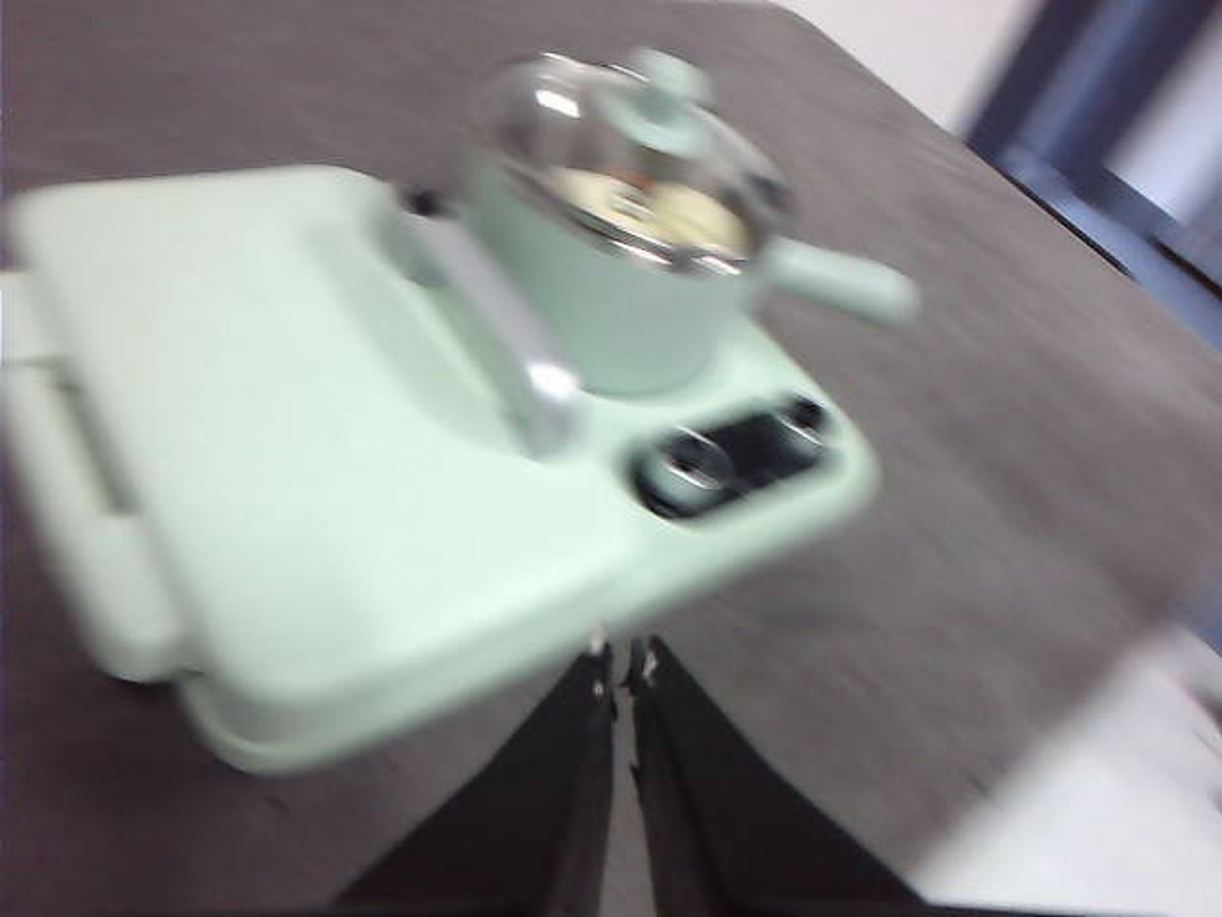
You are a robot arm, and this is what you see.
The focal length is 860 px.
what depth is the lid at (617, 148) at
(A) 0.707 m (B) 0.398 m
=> (B) 0.398 m
